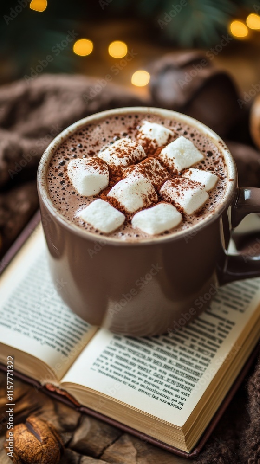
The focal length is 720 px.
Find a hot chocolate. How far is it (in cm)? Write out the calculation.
Pixel: (136, 176)
Edge pixels: (47, 179), (231, 179)
Span in the image = 231 - 47 = 184 px
Actual span: about 8.3 cm
Depth = focal length * actual span / span in the image = 720 * 8.3 / 184 = 32.5 cm
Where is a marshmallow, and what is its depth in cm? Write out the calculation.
Pixel: (157, 219)
Edge pixels: (132, 223), (181, 215)
Span in the image = sqrt((181 - 132)^2 + (223 - 215)^2) = 50 px
Actual span: about 2.2 cm
Depth = focal length * actual span / span in the image = 720 * 2.2 / 50 = 31.7 cm
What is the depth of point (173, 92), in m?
0.445
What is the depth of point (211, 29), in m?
0.450
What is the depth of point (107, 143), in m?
0.348
